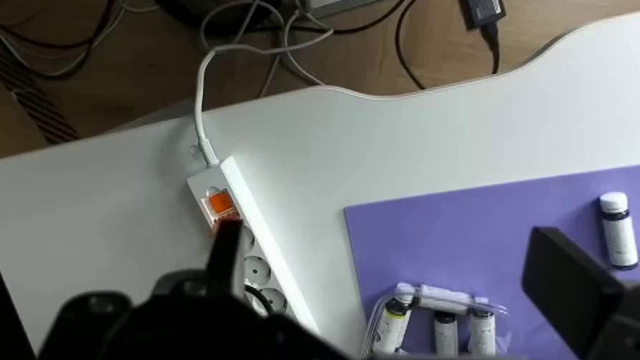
Prompt: If I'm looking through this camera, how far away is the spot at (127,76)? A rough figure will do.
Response: 1.4 m.

Prompt: What depth would a depth sensor at the camera report for the spot at (28,269)? A rough figure will do.
Response: 0.7 m.

Prompt: How much farther into the scene does the spot at (221,75) lie than the spot at (279,137)? A rough figure will do.
Response: 0.8 m.

Prompt: From the camera, how far is the spot at (362,125)? A rough figure will do.
Response: 0.6 m.

Prompt: does the spot at (126,117) sit further than 1.1 m away from the lens
Response: Yep.

Prompt: Give me the range from the camera to the spot at (433,79). A rough figure will do.
Response: 1.3 m.

Prompt: Say how far the spot at (221,75) is from the spot at (279,137). A rough figure will do.
Response: 0.8 m.

